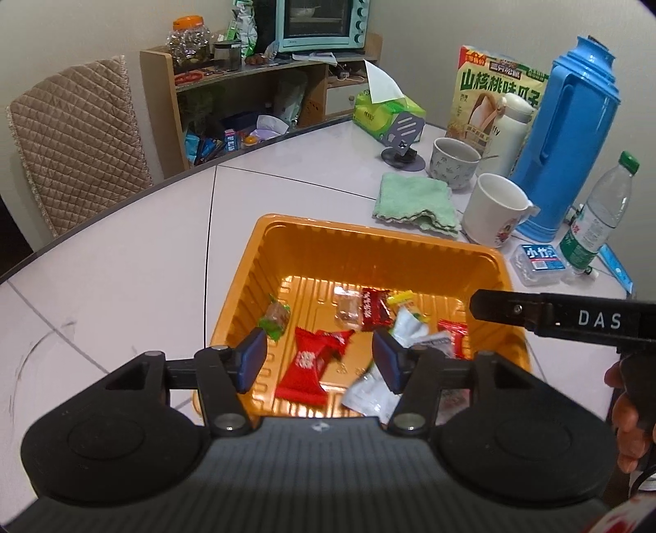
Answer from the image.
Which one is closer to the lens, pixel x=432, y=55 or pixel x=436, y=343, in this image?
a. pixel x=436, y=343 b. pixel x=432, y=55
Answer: a
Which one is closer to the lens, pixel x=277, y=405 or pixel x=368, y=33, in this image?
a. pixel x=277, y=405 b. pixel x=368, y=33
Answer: a
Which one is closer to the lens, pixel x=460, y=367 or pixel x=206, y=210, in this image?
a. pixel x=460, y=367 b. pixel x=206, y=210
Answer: a
